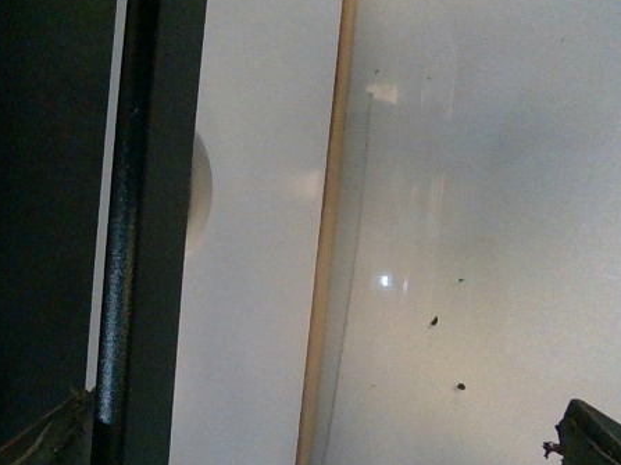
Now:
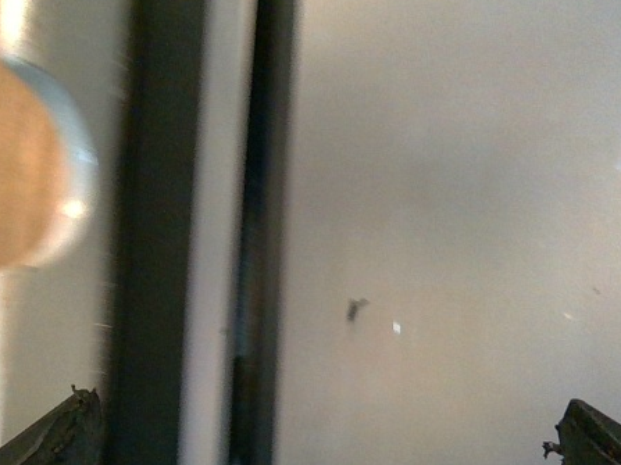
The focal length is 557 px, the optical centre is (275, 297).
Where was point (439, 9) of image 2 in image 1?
out of view
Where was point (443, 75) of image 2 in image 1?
out of view
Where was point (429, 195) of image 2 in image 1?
out of view
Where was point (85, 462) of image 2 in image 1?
on the gripper
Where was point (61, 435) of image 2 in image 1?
on the gripper
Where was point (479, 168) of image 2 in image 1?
out of view
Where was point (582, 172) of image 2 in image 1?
out of view
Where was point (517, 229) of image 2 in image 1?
out of view
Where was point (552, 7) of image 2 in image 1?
out of view
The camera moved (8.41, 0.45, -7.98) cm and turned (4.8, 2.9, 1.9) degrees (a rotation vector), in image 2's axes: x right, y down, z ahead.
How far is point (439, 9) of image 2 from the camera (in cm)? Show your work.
In image 1: out of view, so can't triangulate
Depth by eye ≈ 28.0 cm
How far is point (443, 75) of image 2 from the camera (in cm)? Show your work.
In image 1: out of view, so can't triangulate
Depth by eye ≈ 27.6 cm
